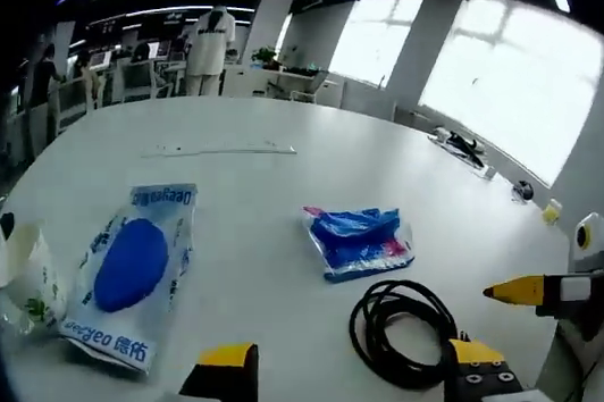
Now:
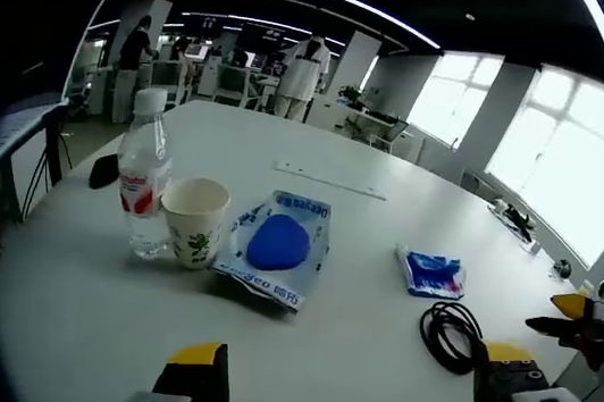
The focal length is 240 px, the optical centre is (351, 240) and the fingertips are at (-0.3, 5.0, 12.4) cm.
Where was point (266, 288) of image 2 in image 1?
[106, 346]
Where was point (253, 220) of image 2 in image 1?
[106, 241]
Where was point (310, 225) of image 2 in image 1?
[169, 222]
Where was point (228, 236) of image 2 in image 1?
[76, 277]
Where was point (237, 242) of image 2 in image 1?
[87, 280]
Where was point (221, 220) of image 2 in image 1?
[44, 270]
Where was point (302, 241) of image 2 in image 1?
[159, 250]
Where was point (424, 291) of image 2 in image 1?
[349, 270]
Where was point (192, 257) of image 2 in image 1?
[44, 323]
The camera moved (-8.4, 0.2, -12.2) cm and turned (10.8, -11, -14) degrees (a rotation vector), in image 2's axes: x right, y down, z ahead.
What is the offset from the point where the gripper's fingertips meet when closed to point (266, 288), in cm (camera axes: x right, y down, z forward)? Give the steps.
Same point in image 1: (106, 346)
Lens distortion: too large to triangulate
Depth by eye: about 22.6 cm
Right of the camera: about -8.6 cm
Down from the camera: about 4.8 cm
From the fingertips = (right, down, depth) - fingertips = (-8.6, 4.8, 22.6) - (-0.3, 5.0, 12.4) = (-8.3, -0.2, 10.2) cm
If I closed now, would that point be between the fingertips? no
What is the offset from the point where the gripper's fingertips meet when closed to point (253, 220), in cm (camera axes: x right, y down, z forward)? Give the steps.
Same point in image 1: (106, 241)
Lens distortion: too large to triangulate
Depth by eye: about 31.9 cm
Right of the camera: about -13.9 cm
Down from the camera: about -2.7 cm
From the fingertips = (right, down, depth) - fingertips = (-13.9, -2.7, 31.9) - (-0.3, 5.0, 12.4) = (-13.6, -7.7, 19.5) cm
If I closed now, would that point be between the fingertips? no
